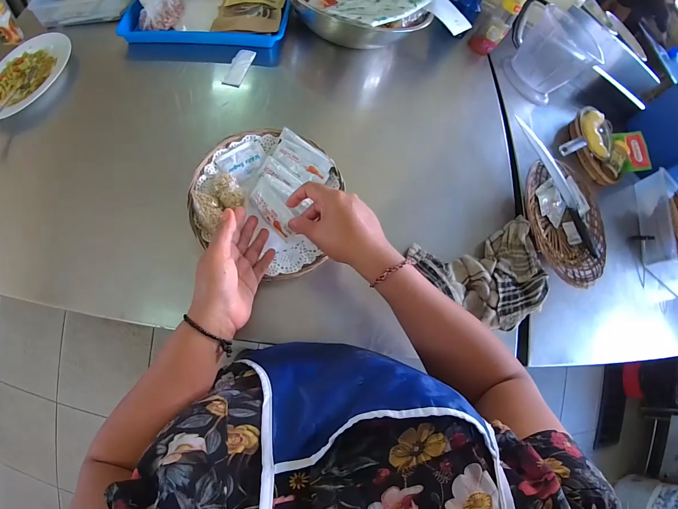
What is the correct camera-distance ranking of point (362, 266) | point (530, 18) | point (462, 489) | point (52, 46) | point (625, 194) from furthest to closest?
point (625, 194) → point (530, 18) → point (52, 46) → point (362, 266) → point (462, 489)

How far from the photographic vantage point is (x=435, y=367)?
0.37 meters

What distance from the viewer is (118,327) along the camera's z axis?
119.5 cm

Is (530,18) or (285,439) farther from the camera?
(530,18)

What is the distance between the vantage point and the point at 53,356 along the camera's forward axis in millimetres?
1049

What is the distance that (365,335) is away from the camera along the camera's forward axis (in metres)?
0.48

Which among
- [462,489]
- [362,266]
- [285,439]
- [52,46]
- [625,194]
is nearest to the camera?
[462,489]

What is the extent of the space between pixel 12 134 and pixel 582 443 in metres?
2.65

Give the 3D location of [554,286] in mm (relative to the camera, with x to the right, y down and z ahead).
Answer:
(407, 52, 576)

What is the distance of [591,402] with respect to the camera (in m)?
1.53

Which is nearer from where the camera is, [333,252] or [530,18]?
[333,252]

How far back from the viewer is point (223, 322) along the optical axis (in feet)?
1.07

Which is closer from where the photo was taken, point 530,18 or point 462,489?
point 462,489

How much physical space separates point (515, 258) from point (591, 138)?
0.48 metres

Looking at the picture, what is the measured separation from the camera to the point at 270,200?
1.432 feet

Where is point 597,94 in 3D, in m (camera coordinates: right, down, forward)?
(0.949, -0.590, 0.925)

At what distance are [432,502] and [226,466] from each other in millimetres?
134

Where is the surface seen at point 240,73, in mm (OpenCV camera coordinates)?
(-160, -315, 536)

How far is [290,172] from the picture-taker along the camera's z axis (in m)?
0.48

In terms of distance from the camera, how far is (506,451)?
20.8 centimetres

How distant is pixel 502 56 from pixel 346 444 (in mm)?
906

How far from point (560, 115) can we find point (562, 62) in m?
0.17

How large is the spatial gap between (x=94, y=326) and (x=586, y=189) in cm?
165.9
